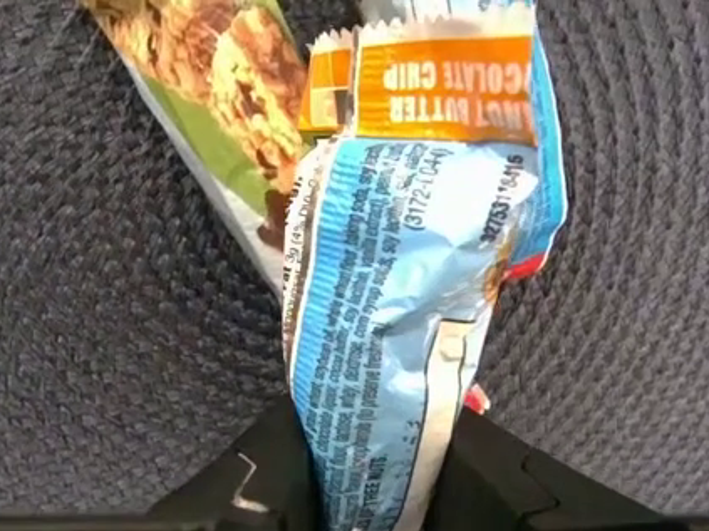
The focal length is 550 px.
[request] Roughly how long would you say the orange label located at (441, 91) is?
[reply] 2.1 centimeters
